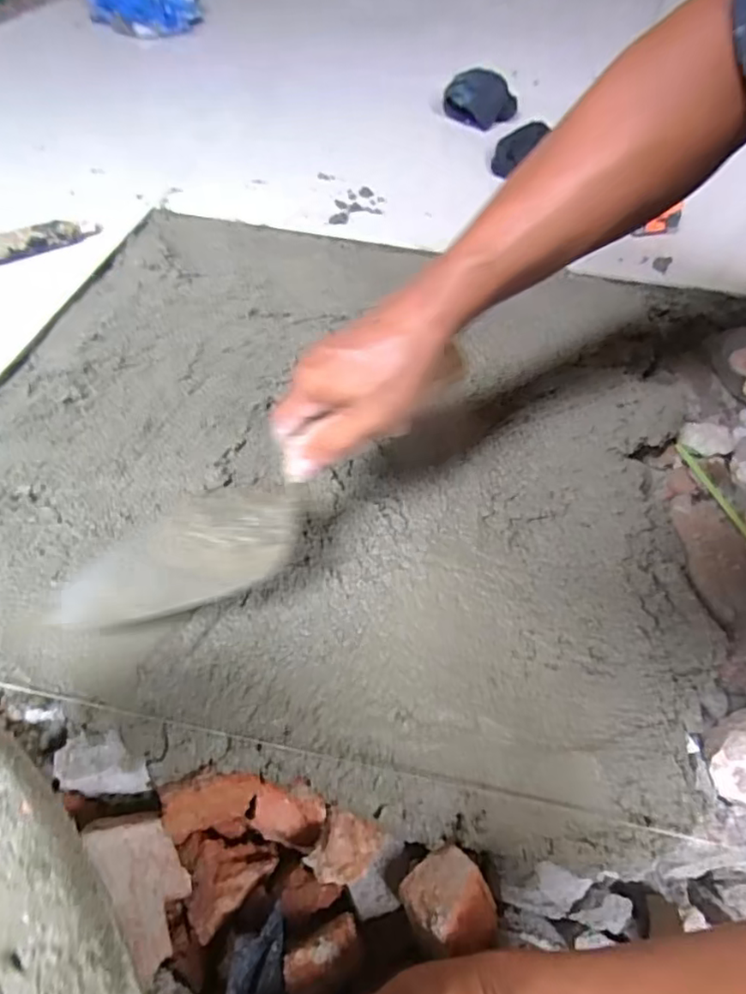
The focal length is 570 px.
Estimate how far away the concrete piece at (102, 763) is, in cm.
35.3
